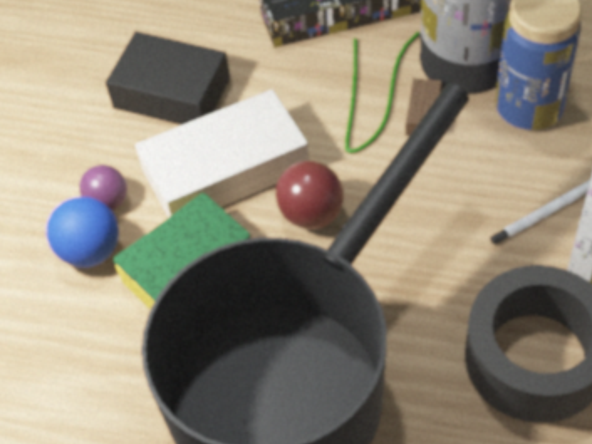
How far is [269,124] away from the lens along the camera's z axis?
953 millimetres

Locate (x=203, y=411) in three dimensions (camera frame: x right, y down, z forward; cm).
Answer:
(-6.9, 14.3, 83.9)

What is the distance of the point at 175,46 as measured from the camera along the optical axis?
3.322 feet

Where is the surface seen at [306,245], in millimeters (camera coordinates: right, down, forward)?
(8, 17, 810)

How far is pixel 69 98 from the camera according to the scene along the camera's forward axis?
3.392 ft

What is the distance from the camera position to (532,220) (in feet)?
3.005

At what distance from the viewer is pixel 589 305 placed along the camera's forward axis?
0.819m

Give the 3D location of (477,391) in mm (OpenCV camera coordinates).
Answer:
(139, 130, 836)

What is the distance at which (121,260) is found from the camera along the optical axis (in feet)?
2.902

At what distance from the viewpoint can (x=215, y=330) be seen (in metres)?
0.879

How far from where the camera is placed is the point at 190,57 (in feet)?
3.292

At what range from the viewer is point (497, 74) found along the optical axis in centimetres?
99.5
